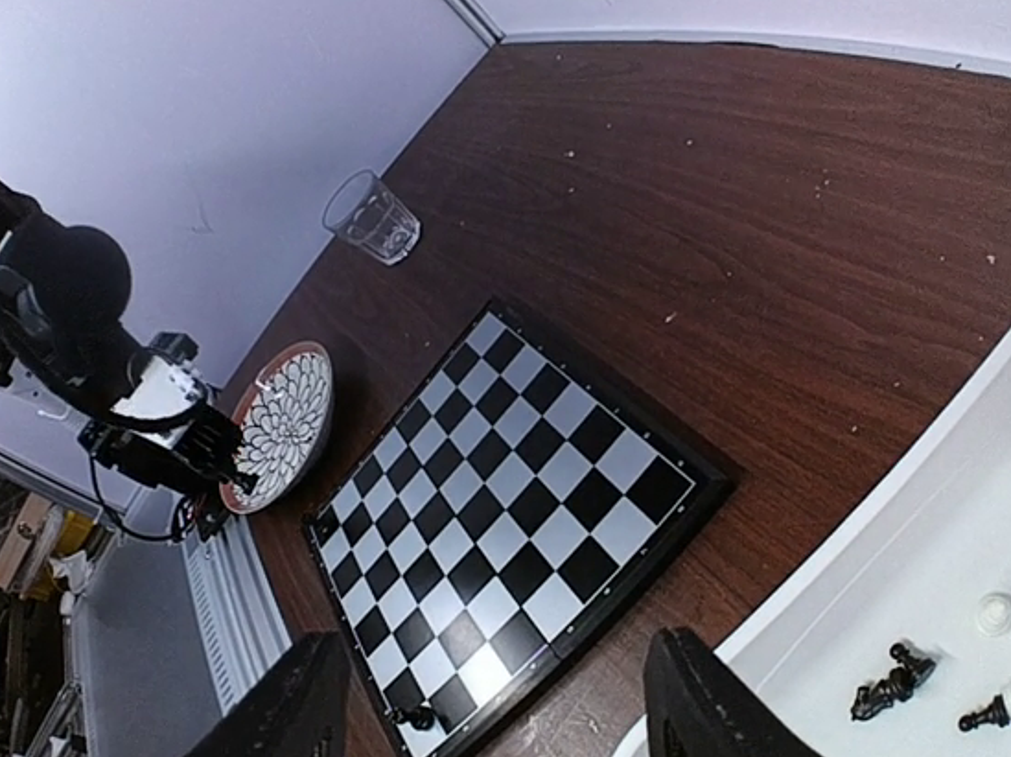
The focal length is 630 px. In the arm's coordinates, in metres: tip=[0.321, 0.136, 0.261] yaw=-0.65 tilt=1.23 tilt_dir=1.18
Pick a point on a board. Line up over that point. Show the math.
Board: at (523, 498)
Spot straight below the gripper: (796, 712)
Offset right in the image ≈ -0.145 m
Offset up in the image ≈ 0.167 m
Image right, in the arm's axes = (cos(yaw), sin(yaw)) = (cos(-0.65), sin(-0.65)) = (0.796, -0.605)
Image up, in the arm's axes = (-sin(yaw), cos(yaw)) = (0.605, 0.796)
Move = offset right * image right + offset up * image up = -0.145 * (0.796, -0.605) + 0.167 * (0.605, 0.796) = (-0.014, 0.221) m
Goal = tip + move = (0.321, 0.136) + (-0.014, 0.221) = (0.307, 0.357) m
Length of the move = sqrt((-0.014)^2 + 0.221^2) = 0.221 m
Lined up already (within 0.02 m)? 0.221 >= 0.02, so no
